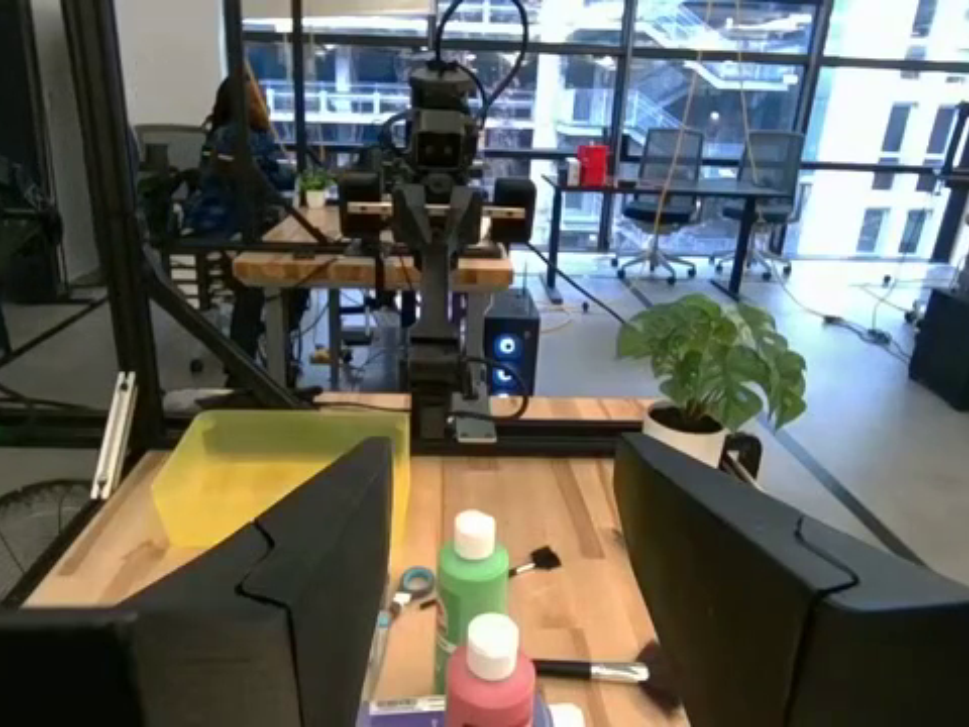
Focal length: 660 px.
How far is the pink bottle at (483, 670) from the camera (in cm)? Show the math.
Actual size ≈ 4.6 cm
Edge pixels: (449, 670), (533, 670)
Size in the image = 533 − 449 = 84 px
Depth = focal length × actual size ÷ size in the image = 660 × 4.6 ÷ 84 = 36.1 cm
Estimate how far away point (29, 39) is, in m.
3.48
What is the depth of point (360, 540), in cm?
8.1
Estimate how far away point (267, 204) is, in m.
2.00
